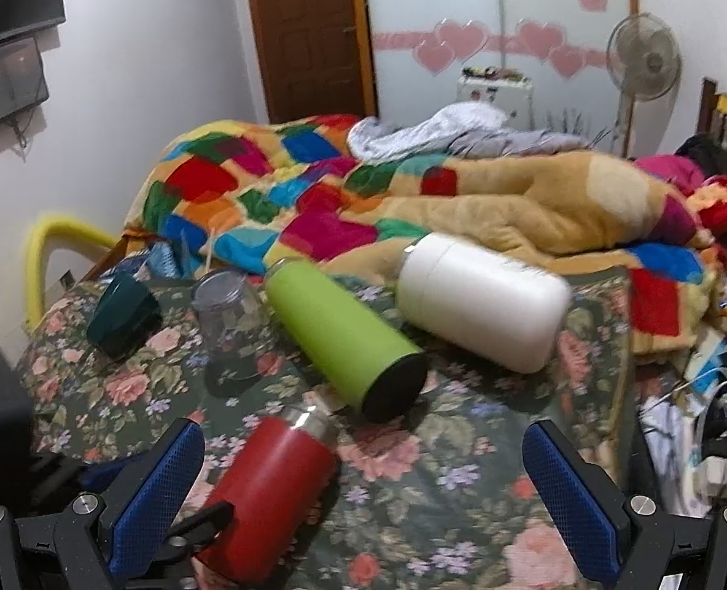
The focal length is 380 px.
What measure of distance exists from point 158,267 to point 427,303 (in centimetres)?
59.2

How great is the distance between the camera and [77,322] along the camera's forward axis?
541 mm

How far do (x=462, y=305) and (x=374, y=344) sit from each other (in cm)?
7.5

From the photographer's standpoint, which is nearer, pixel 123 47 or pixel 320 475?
pixel 320 475

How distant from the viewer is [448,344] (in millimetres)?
336

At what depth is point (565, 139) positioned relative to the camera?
695mm

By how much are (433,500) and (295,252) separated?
46.5 centimetres

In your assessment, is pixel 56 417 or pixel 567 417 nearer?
pixel 567 417

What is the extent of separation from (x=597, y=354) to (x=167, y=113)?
7.080 ft

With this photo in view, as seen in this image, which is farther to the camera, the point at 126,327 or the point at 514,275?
the point at 126,327

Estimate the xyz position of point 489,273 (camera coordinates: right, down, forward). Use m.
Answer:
(0.096, -0.017, 0.279)

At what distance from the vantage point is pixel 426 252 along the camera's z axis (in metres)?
0.31

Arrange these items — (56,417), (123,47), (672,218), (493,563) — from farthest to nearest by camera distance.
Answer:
(123,47) → (672,218) → (56,417) → (493,563)

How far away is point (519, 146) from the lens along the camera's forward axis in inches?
27.77

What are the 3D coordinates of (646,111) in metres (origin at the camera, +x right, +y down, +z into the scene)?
(1.494, -0.999, 1.418)

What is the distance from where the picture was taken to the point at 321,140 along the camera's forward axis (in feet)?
3.35

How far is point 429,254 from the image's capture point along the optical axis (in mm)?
305

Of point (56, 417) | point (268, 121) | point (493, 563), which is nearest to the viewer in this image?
point (493, 563)

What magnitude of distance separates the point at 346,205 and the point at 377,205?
64 mm

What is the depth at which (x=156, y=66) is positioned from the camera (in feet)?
5.02

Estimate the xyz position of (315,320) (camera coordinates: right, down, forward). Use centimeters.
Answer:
(-3.8, 2.0, 30.3)

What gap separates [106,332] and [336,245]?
1.288 ft

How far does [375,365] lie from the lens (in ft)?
0.82
